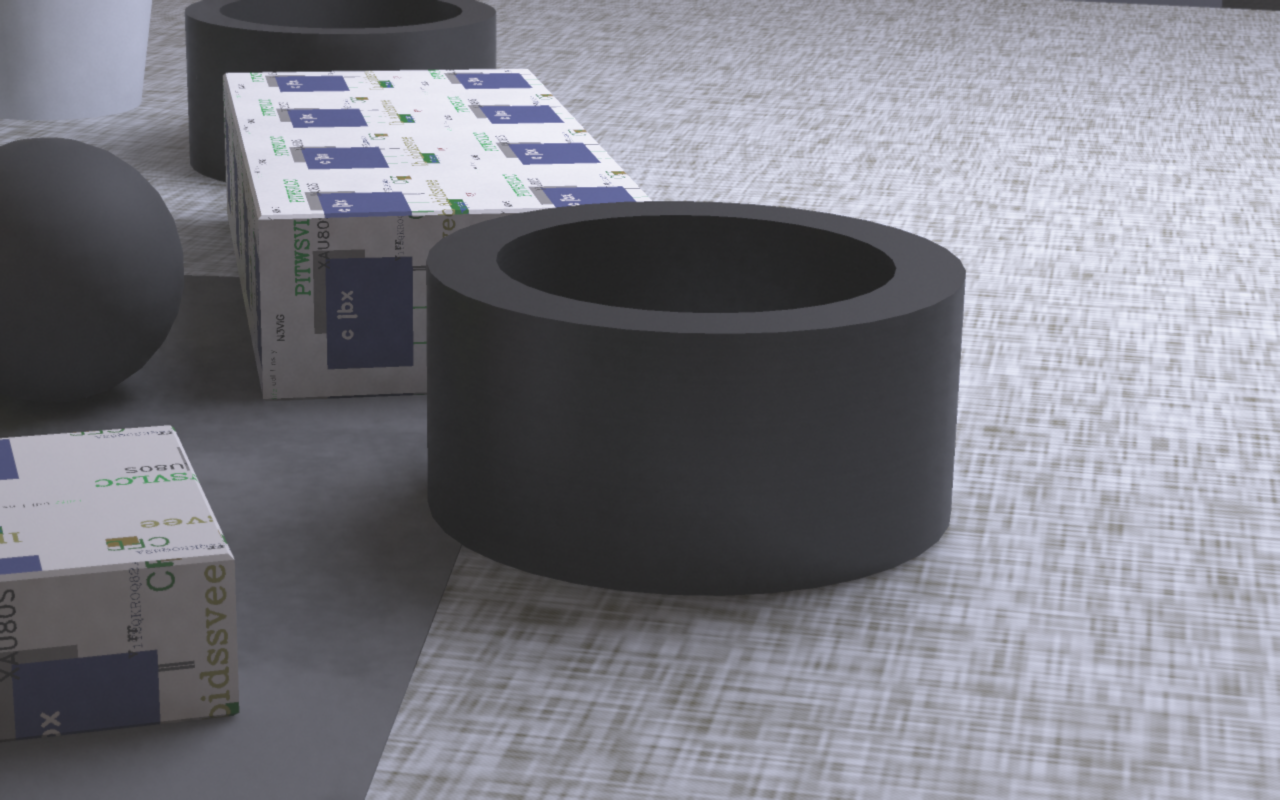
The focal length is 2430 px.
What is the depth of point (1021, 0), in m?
1.163
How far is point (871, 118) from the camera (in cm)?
86.6
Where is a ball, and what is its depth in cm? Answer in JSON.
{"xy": [81, 270], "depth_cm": 49.8}
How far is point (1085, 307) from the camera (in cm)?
62.4
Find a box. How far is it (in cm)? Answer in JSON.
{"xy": [378, 206], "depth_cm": 52.9}
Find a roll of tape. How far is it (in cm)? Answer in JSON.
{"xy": [692, 399], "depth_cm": 41.8}
